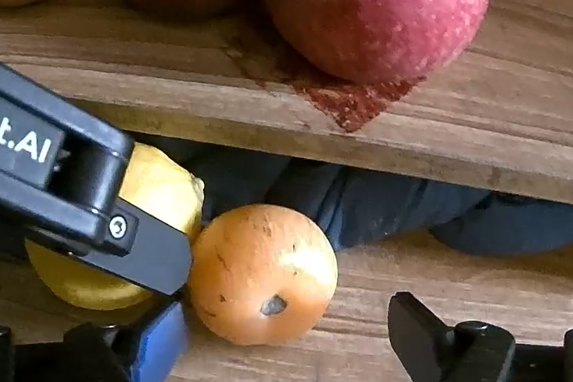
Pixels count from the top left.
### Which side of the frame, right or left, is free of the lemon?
right

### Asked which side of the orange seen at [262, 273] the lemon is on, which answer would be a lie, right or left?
right

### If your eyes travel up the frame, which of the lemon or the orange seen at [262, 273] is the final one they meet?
the lemon

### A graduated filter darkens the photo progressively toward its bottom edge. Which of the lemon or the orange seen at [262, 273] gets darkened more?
the orange

